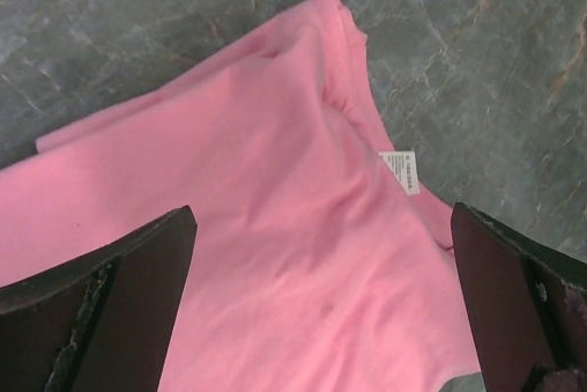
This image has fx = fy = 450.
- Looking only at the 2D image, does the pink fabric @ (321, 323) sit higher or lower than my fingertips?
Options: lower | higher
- lower
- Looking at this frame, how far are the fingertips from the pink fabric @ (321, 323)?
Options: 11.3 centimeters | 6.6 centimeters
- 11.3 centimeters
